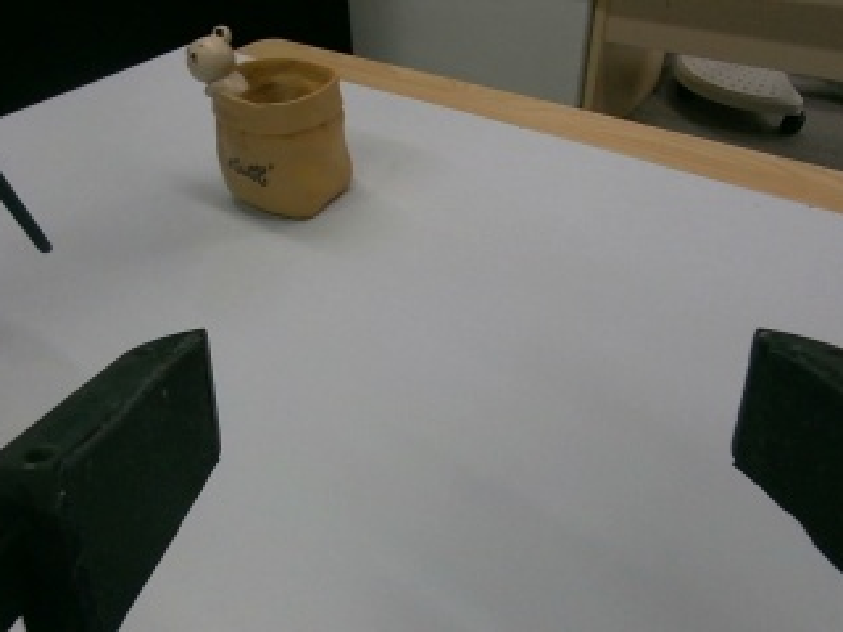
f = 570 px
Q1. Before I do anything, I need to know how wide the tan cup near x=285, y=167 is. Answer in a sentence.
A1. The tan cup near x=285, y=167 has a width of 7.9 cm.

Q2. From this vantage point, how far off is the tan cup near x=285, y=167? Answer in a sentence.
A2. The camera is separated from the tan cup near x=285, y=167 by 33.6 cm.

